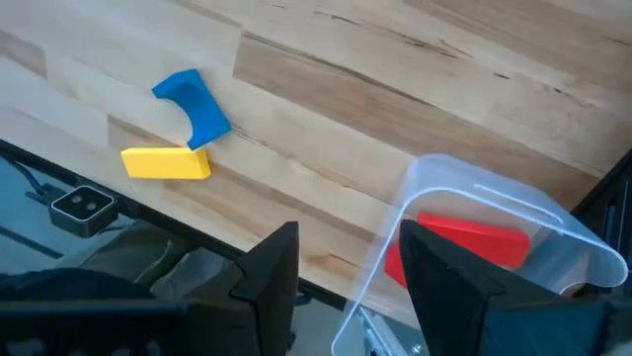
- If you stood in front of the camera looking at it, would the yellow bar be on your right? Answer in JSON.
- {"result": "yes"}
- Swinging the camera to the left, is the yellow bar lost from view earlier or later than the middle of the current shot? Answer in JSON.
- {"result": "later"}
